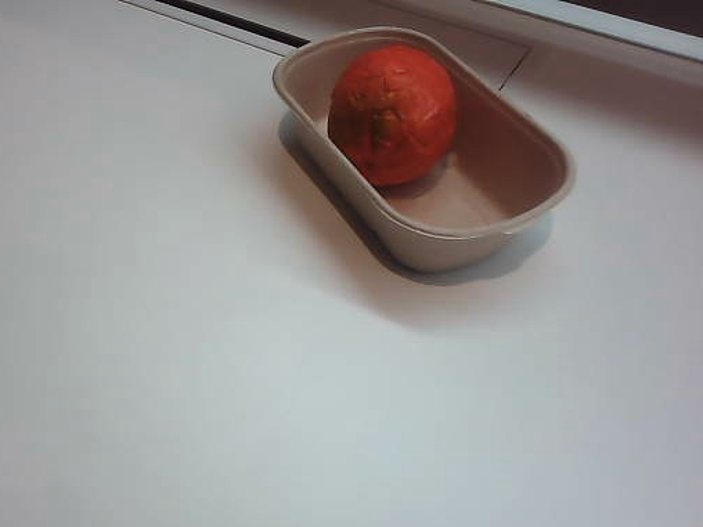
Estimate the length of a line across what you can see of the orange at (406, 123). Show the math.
True span ≈ 7.5 cm
Edge pixels: (348, 65), (442, 159)
Apparent span = sqrt((442 - 348)^2 + (159 - 65)^2) = 133 px
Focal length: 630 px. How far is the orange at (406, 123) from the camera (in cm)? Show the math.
Depth = focal length * true span / apparent span = 630 * 7.5 / 133 = 35.5 cm
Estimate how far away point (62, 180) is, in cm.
40.3
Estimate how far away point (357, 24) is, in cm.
51.2
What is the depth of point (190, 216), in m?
0.382
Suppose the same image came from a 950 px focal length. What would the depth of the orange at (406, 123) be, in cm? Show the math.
Depth = focal length * true span / apparent span = 950 * 7.5 / 133 = 53.6 cm
